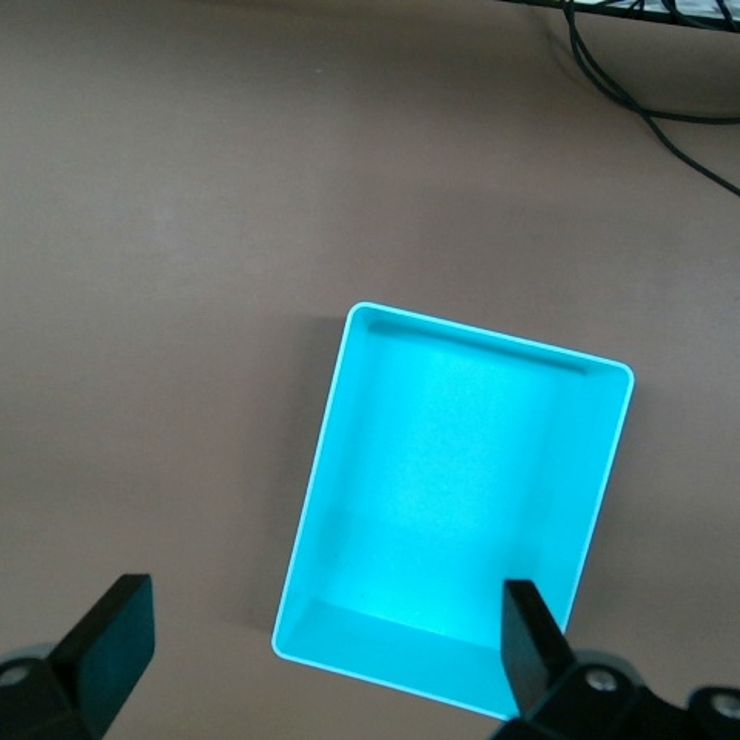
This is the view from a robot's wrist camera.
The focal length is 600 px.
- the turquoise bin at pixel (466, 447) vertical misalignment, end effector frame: 66 mm down
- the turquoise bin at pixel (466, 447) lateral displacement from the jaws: 109 mm to the right
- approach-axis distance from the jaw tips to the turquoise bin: 428 mm
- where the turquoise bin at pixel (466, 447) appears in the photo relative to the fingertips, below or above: above
